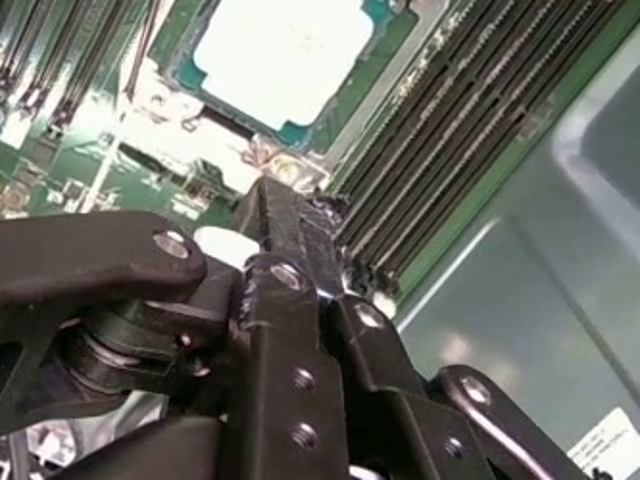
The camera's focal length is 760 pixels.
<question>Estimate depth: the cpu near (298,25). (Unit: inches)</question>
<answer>8.8</answer>
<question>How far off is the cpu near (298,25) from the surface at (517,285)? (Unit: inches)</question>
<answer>4.0</answer>
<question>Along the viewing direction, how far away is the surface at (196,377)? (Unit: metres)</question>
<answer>0.113</answer>
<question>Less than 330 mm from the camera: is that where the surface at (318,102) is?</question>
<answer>Yep</answer>
